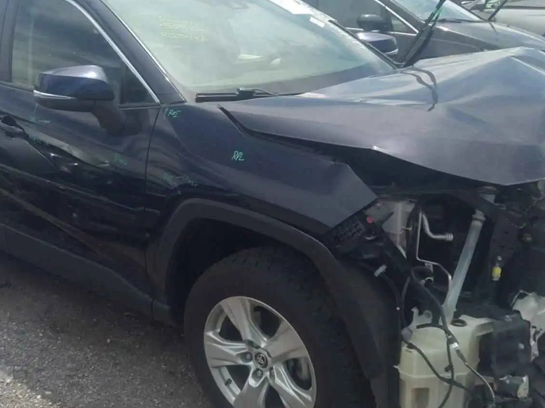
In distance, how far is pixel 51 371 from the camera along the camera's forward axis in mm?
3329

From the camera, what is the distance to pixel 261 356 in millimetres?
2680

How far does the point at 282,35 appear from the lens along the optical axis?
362 cm

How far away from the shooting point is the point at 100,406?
121 inches

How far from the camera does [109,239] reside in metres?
3.09

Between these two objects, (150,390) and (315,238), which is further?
(150,390)

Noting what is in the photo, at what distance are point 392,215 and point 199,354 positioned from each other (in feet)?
3.32

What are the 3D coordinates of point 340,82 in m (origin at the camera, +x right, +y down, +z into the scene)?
(0.32, -0.58, 3.35)

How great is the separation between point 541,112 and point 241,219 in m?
1.21

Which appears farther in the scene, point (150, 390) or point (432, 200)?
point (150, 390)

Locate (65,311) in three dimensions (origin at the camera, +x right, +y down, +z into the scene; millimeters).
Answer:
(-1177, 611, 3919)

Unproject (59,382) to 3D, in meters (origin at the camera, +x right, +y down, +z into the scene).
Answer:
(-1.00, 0.84, 3.24)

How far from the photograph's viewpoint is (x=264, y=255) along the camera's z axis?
2.61 m

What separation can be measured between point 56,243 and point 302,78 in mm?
1446

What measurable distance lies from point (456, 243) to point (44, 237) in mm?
1986

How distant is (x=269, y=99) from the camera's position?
281cm

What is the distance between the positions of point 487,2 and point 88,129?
356 inches

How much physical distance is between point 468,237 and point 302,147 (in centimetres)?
65

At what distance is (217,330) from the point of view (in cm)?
282

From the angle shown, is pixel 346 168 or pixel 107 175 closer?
pixel 346 168

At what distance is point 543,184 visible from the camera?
106 inches
